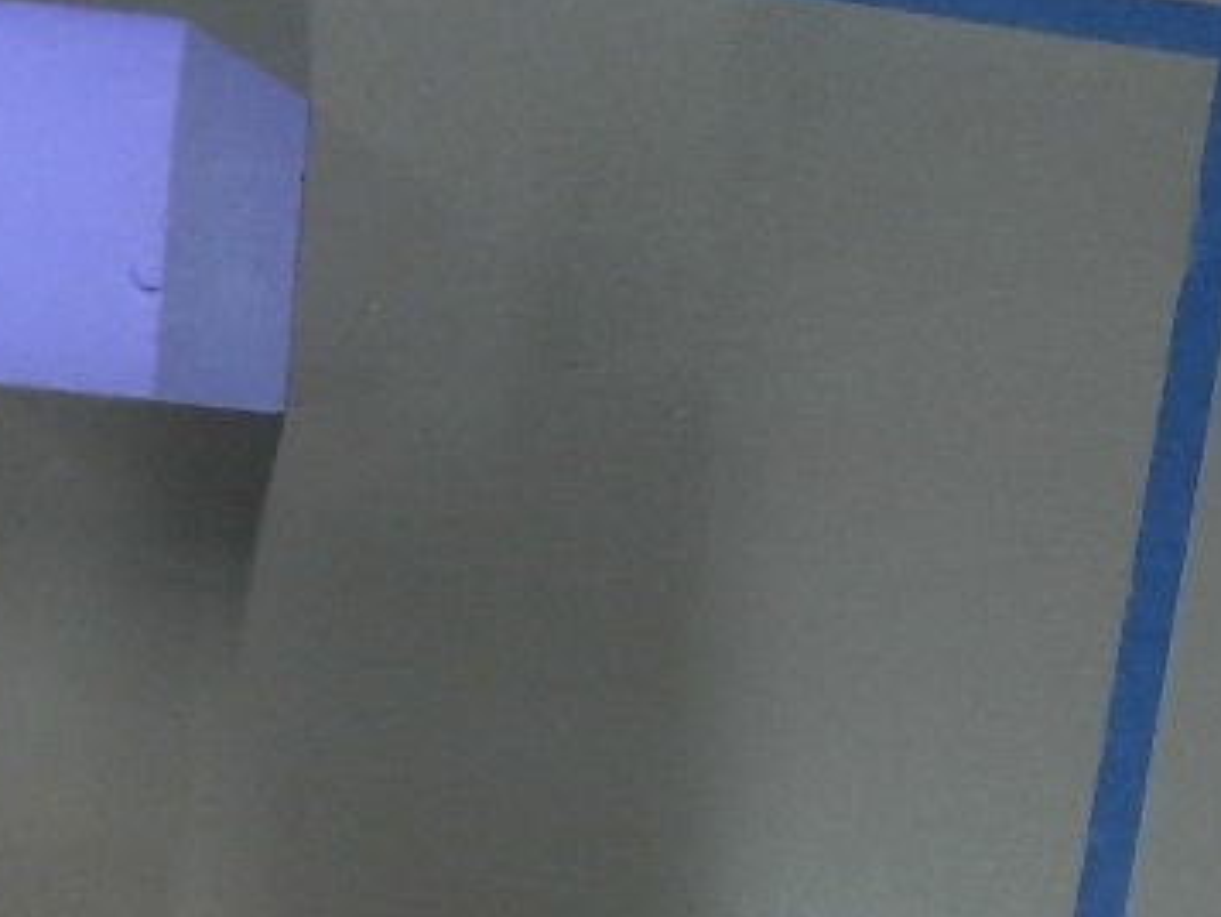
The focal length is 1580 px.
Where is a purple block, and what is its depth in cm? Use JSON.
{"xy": [46, 196], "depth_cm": 25.4}
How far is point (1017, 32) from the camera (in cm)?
32.8
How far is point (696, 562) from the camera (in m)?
0.330
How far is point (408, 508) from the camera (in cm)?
32.8
